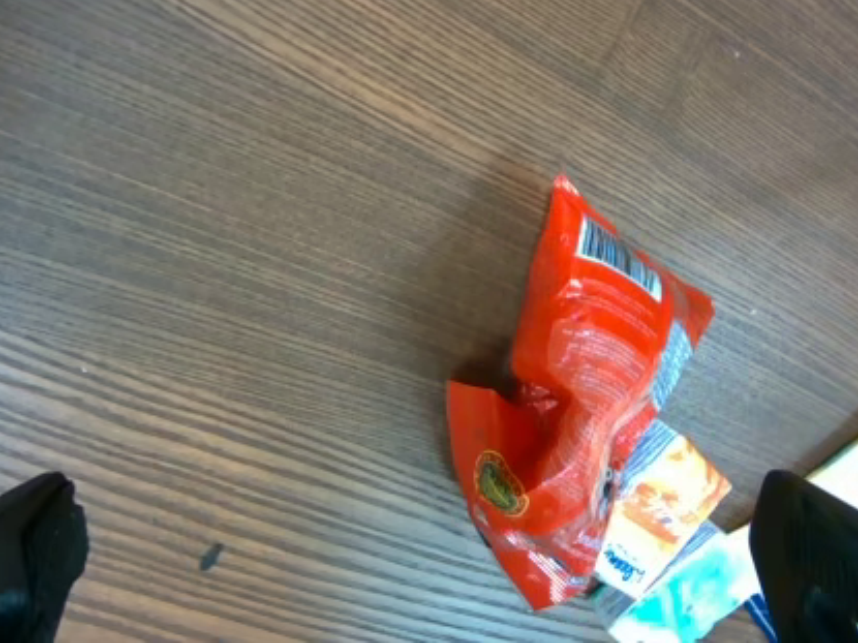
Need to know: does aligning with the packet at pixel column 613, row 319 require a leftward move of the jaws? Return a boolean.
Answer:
False
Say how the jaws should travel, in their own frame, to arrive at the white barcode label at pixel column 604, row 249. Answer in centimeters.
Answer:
right 6.9, down 3.0, forward 15.8
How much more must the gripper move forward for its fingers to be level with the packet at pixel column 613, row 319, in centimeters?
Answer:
14.0
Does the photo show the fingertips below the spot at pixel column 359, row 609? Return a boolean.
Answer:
False
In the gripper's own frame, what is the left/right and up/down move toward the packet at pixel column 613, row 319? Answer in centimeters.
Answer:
right 7.0, down 5.0
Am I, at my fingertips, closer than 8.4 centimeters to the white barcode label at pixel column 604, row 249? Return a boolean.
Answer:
False
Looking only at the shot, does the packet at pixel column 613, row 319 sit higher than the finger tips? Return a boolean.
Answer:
True
